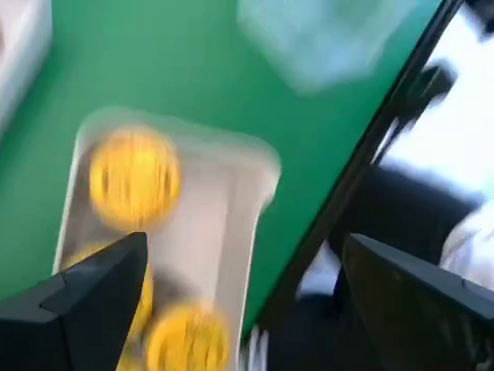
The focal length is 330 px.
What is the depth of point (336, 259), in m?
0.341
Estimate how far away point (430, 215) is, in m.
0.381
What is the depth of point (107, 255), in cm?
8.9
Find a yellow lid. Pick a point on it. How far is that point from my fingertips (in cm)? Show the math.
Where the fingertips would meet: pixel (235, 247), depth ≈ 11.0 cm
Yellow lid: pixel (134, 168), depth ≈ 17.4 cm
Ahead = object depth − fingertip depth = 17.4 − 11.0 = 6.4 cm
Right of the fingertips ≈ -4.7 cm
Down from the fingertips ≈ -3.0 cm
Total distance = √(ahead² + right² + down²) = √(6.4² + (-4.7)² + (-3.0)²) = 8.5 cm
